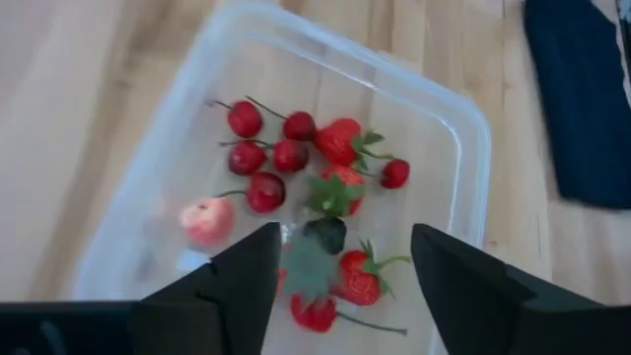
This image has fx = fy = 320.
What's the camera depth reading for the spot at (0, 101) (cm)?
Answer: roughly 18.6 cm
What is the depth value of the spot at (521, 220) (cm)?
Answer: roughly 27.7 cm
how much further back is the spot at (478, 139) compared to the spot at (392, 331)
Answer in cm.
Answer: roughly 7.3 cm
